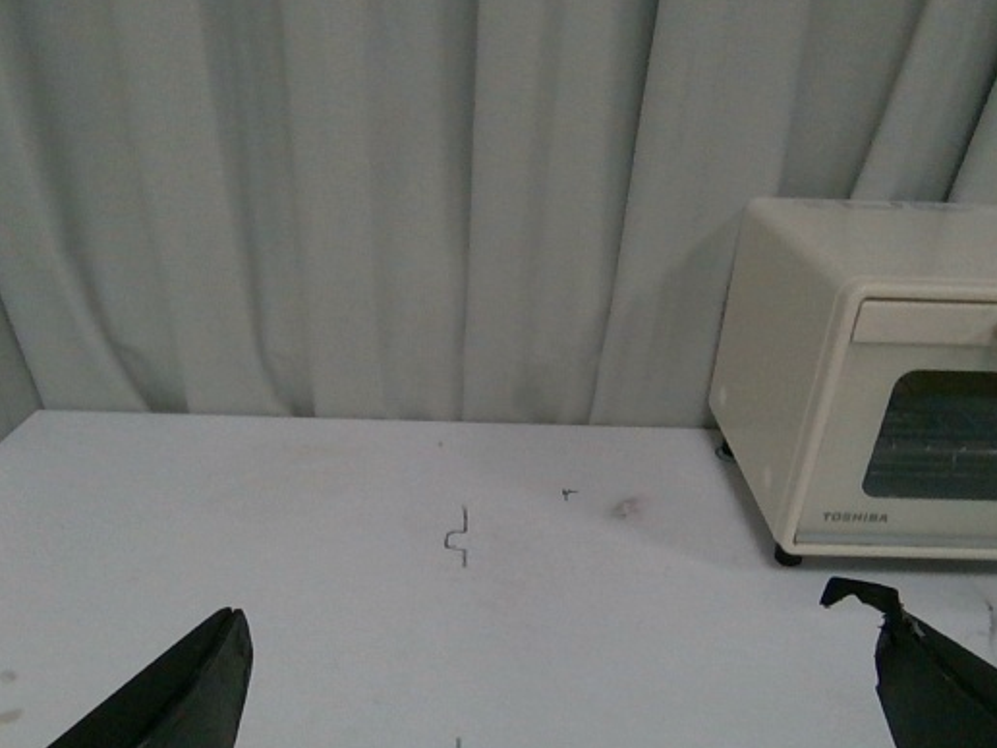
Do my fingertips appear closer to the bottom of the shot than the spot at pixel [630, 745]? no
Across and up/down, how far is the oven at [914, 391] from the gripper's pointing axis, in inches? right 9.3 in, then down 4.5 in
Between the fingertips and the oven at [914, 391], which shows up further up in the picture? the oven at [914, 391]
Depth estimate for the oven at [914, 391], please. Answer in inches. about 16.9 in
